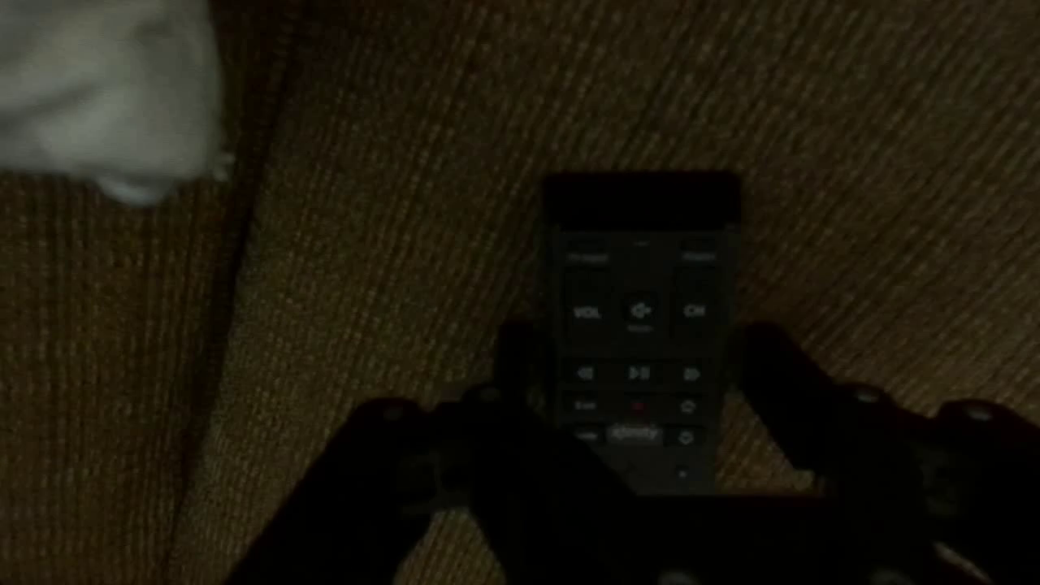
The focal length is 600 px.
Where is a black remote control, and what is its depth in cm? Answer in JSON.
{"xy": [640, 249], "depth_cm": 13.5}
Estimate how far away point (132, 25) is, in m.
0.079
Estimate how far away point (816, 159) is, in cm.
13.8
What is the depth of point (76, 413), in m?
0.184
